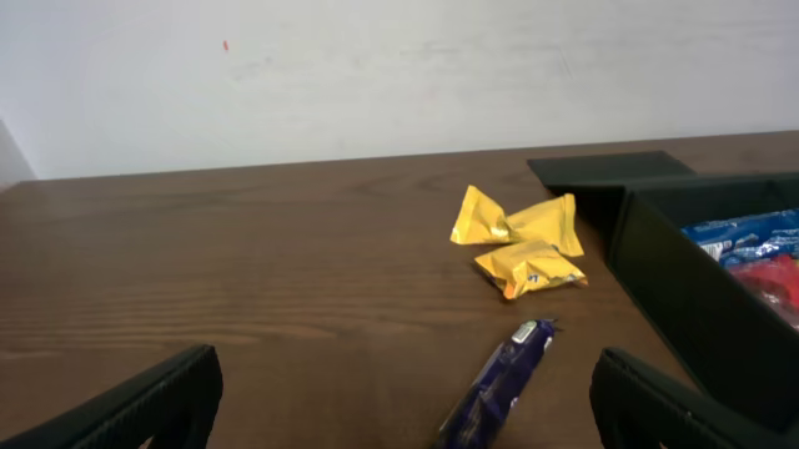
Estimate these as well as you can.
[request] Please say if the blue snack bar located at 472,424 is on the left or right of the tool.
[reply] right
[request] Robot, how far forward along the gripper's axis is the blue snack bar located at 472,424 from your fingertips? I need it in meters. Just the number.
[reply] 0.085
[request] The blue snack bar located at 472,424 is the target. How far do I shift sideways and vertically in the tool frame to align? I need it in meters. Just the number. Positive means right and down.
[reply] 0.040, 0.130
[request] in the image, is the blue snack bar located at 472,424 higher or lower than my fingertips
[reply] lower
